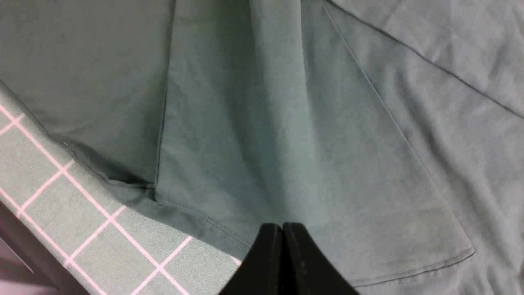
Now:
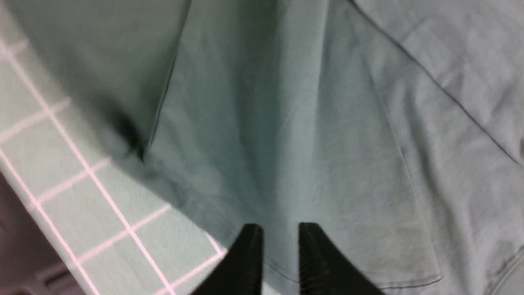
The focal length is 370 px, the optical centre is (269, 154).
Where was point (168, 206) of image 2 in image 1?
[189, 238]
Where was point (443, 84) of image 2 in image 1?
[433, 59]
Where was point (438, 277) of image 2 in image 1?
[471, 251]
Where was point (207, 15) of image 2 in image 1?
[187, 47]
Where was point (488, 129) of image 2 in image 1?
[489, 93]
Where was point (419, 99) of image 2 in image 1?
[412, 79]
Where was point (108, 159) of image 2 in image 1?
[124, 204]
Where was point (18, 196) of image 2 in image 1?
[50, 255]
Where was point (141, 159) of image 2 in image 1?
[154, 200]
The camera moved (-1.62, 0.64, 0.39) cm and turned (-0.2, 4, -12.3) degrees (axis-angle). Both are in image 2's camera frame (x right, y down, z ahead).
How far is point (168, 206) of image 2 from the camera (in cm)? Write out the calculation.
Same point in image 1: (189, 238)
Lens distortion: small
Without the rotation = (189, 238) rotated by (0.2, -4, 12.3) degrees = (145, 216)
Shift in x = 145 - 168 = -23 px
Pixels from centre = 145 - 269 = -124 px
Depth = (focal length × move right - pixels from centre × move ahead) / shift = (370 × (-1.62) - (-124) × 0.39) / (-23) = (-599.4 - (-48.36)) / (-23) = -551.04 / (-23) = 24.0 cm
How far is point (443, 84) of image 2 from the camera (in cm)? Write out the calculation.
Same point in image 1: (433, 59)
Lens distortion: small
Without the rotation = (433, 59) rotated by (0.2, -4, 12.3) degrees = (419, 94)
Shift in x = 419 - 443 = -24 px
Pixels from centre = 419 - 269 = 150 px
Depth = (focal length × move right - pixels from centre × move ahead) / shift = (370 × (-1.62) - 150 × 0.39) / (-24) = (-599.4 - 58.5) / (-24) = -657.9 / (-24) = 27.4 cm
